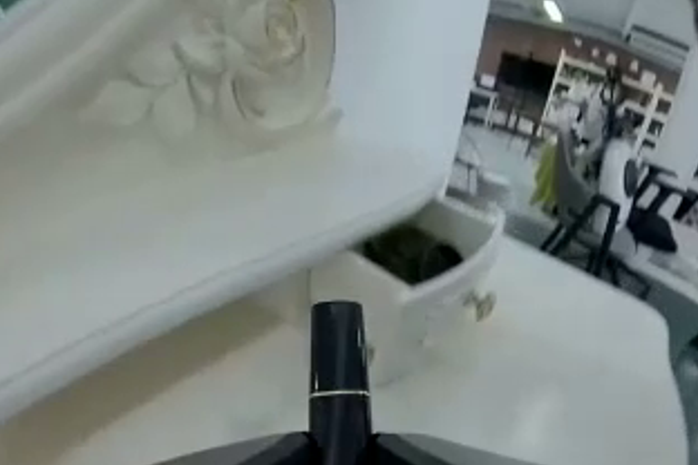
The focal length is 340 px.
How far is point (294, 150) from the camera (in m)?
0.29
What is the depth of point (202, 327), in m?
0.23
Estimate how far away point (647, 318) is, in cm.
31.6
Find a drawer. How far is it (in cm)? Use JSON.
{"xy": [459, 285], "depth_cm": 20.8}
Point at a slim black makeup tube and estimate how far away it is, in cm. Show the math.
Pixel: (336, 365)
Opposite edges: (309, 407), (370, 407)
Span in pixels = 370 − 309 = 61 px
Real span ≈ 2.0 cm
Distance = focal length × real span ÷ span in pixels = 340 × 2.0 ÷ 61 = 11.1 cm
